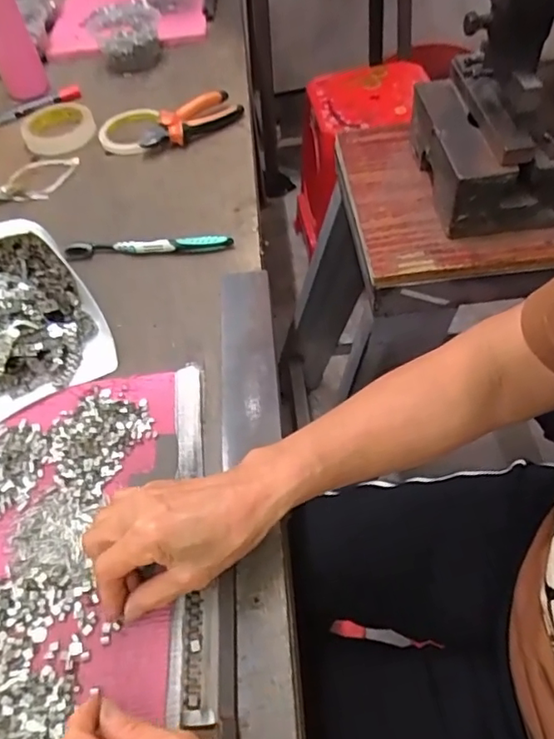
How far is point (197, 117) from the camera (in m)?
0.744
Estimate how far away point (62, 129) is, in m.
0.795
